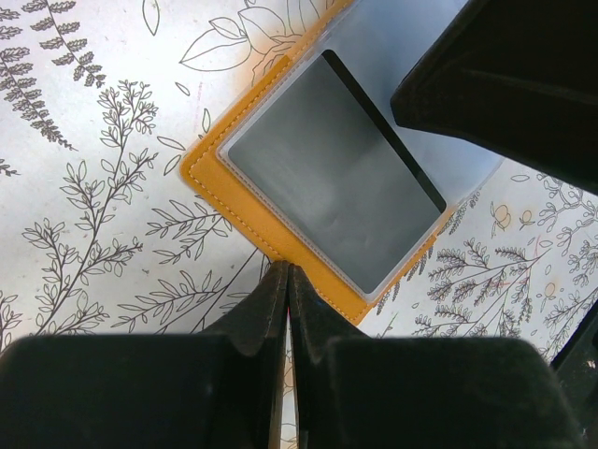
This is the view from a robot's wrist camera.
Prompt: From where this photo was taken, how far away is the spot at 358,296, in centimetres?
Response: 16.2 cm

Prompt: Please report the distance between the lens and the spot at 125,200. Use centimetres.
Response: 12.5 cm

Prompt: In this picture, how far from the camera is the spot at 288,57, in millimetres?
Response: 137 mm

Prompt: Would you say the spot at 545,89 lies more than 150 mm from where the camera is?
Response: No

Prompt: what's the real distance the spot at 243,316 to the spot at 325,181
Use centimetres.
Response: 7.3 cm

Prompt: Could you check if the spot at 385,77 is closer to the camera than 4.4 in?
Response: No

